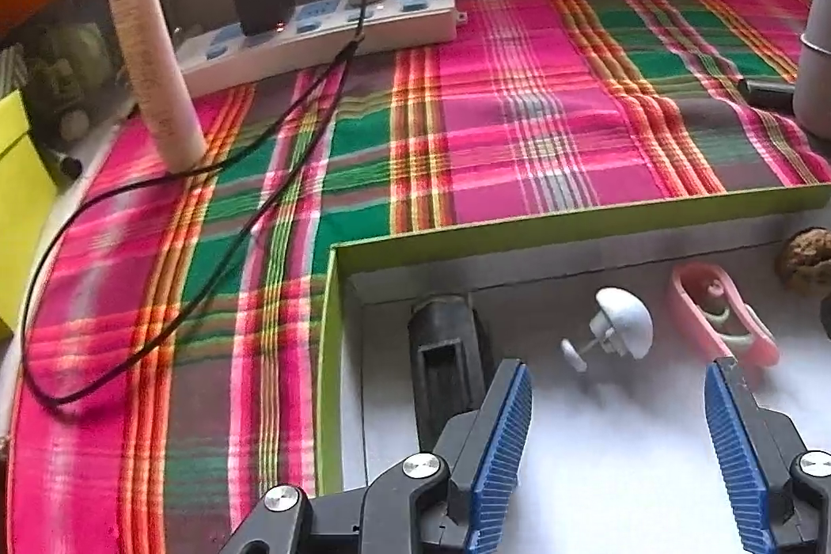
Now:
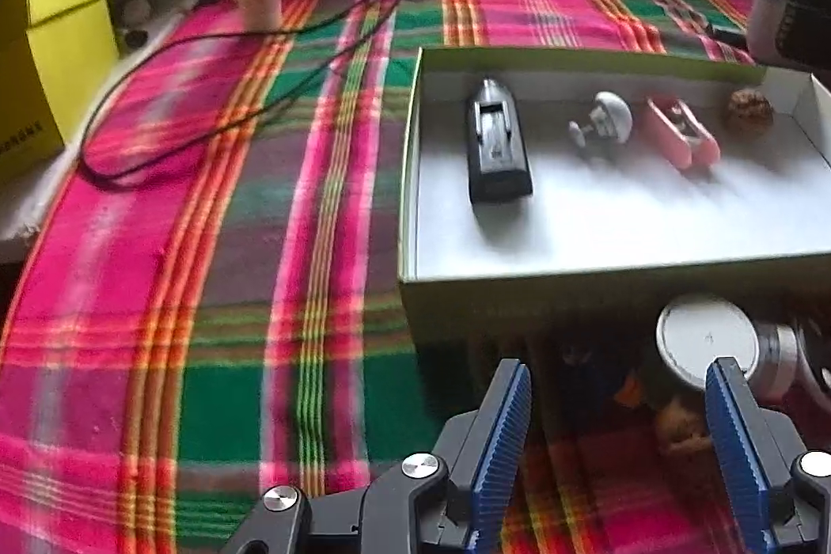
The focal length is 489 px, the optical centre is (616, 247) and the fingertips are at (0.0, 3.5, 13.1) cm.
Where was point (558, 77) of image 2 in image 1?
[545, 253]
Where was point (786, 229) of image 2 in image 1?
out of view
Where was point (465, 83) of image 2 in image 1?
[412, 284]
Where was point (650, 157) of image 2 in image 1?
[681, 365]
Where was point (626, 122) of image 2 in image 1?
[643, 336]
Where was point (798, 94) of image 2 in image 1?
out of view
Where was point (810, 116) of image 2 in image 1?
out of view
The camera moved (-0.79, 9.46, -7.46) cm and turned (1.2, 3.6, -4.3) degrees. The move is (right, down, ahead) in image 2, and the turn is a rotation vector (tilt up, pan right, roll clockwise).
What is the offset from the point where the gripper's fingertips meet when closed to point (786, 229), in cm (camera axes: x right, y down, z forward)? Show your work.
In image 1: out of view, so can't triangulate
Depth by eye: about 23.5 cm
Right of the camera: about 8.5 cm
Down from the camera: about -0.9 cm
Offset = (right, down, depth) - fingertips = (8.5, -0.9, 23.5) - (0.0, 3.5, 13.1) = (8.5, -4.4, 10.4) cm
Would closing now pinch that exact spot? no
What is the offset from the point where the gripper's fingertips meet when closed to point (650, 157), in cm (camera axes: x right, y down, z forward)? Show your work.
In image 1: (681, 365)
Lens distortion: small
With the camera's turn undone = (681, 365) rotated by (-1.2, -3.6, 4.3) degrees = (641, 379)
Shift in y = 379 - 157 = 222 px
Pixels from centre = 379 - 247 = 132 px
Depth = (focal length * move down - pixels from centre * move ahead) / shift = (489 * 9.46 - 132 * (-7.46)) / 222 = (4625.94 - (-984.72)) / 222 = 5610.66 / 222 = 25.3 cm
Right of the camera = (x - centre x) * depth / focal length = (650 - 616) * 25.3 / 489 = 1.8 cm
Down from the camera = (y - centre y) * depth / focal length = (157 - 247) * 25.3 / 489 = -4.7 cm
Offset = (right, down, depth) - fingertips = (1.8, -4.7, 25.3) - (0.0, 3.5, 13.1) = (1.8, -8.2, 12.2) cm
Would closing now pinch that exact spot? no
